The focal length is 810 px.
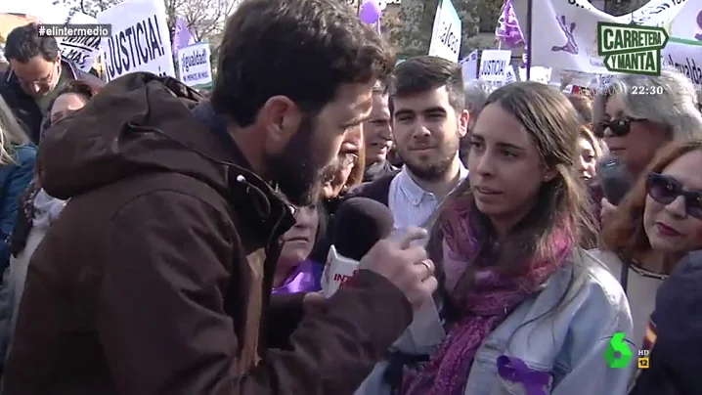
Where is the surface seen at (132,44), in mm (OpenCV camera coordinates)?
(-1561, -1093, 5793)

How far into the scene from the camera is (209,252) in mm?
1368

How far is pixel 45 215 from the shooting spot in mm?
3408

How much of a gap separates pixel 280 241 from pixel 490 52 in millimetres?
8349

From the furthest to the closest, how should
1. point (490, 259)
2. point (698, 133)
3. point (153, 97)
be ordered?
1. point (698, 133)
2. point (490, 259)
3. point (153, 97)

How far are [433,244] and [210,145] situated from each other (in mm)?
1086

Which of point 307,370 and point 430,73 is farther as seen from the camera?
point 430,73

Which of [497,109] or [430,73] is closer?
[497,109]

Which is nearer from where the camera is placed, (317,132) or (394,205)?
(317,132)

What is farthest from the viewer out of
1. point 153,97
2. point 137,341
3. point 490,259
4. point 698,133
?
point 698,133

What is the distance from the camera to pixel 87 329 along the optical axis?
140 centimetres

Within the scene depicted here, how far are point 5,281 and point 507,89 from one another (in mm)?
2345

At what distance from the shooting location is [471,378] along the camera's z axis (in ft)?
6.91

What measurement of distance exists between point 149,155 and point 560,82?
5.30m

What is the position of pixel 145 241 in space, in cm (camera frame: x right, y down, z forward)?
(-33, 7, 131)

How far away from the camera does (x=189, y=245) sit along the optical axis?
134 cm

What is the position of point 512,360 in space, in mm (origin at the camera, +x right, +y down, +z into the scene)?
(406, 408, 2033)

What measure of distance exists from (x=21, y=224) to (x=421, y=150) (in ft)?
5.89

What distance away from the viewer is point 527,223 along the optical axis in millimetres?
2311

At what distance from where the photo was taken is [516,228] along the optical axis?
7.62ft

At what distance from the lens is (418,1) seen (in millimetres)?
35000

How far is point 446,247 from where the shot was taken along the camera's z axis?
2.35m

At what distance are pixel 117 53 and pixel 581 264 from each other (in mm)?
4475
